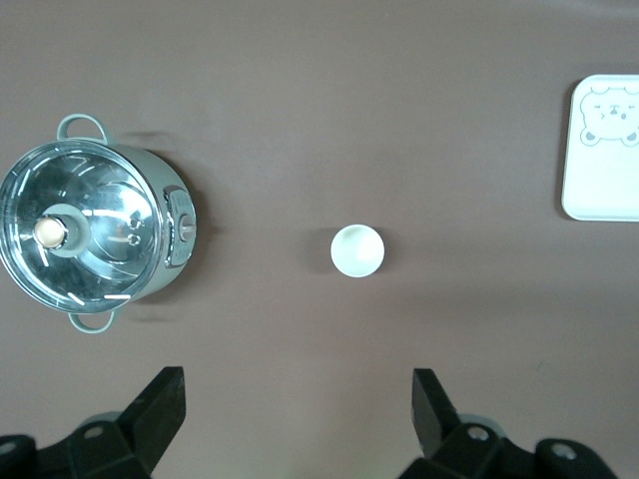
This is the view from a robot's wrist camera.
- the point at [356, 56] range from camera: 60.8 cm.
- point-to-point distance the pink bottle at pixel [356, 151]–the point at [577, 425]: No pink bottle in this image.
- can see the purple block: No.
